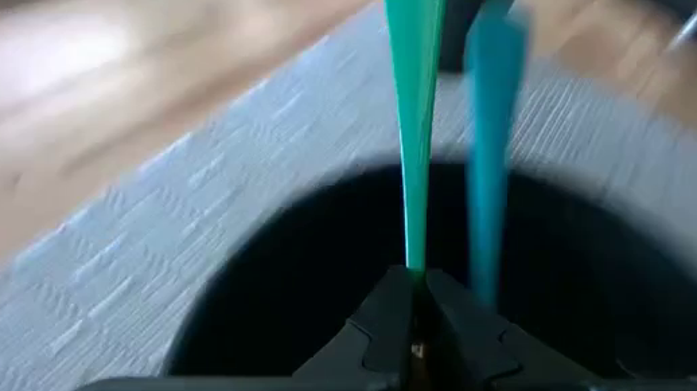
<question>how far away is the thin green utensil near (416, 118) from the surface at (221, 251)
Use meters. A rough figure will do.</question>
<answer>Approx. 0.12m</answer>
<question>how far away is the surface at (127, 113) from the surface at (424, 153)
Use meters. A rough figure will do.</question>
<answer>Approx. 0.18m</answer>
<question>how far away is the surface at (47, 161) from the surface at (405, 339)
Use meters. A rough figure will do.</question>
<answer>Approx. 0.20m</answer>
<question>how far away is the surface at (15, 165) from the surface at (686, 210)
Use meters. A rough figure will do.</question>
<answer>Approx. 0.35m</answer>
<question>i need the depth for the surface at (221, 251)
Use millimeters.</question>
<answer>Approx. 186mm</answer>
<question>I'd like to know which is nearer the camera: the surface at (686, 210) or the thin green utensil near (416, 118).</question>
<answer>The thin green utensil near (416, 118)</answer>
